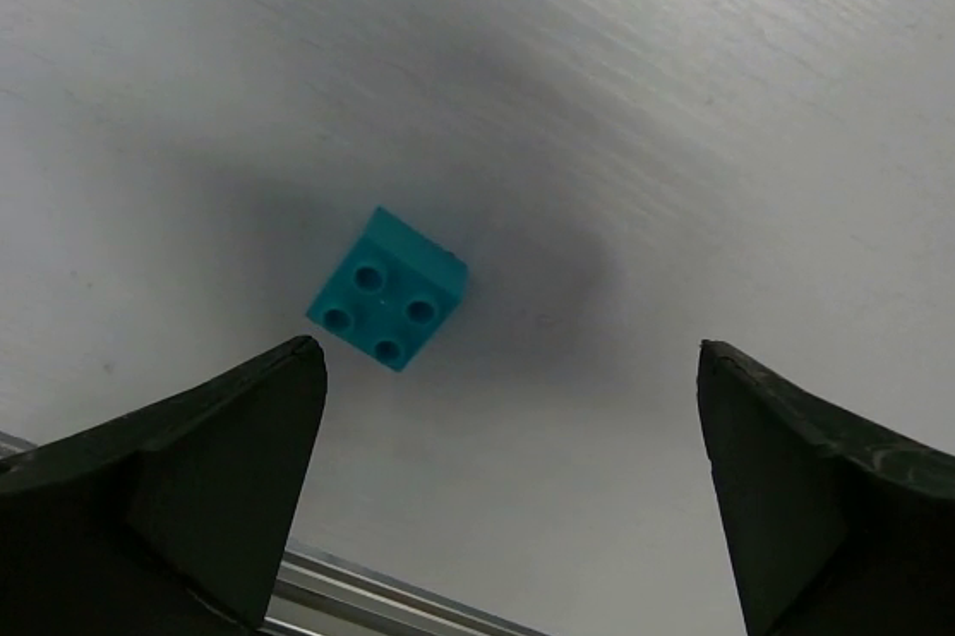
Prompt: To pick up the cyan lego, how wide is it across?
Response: That'd be about 3.0 cm.

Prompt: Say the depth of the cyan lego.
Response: About 17.6 cm.

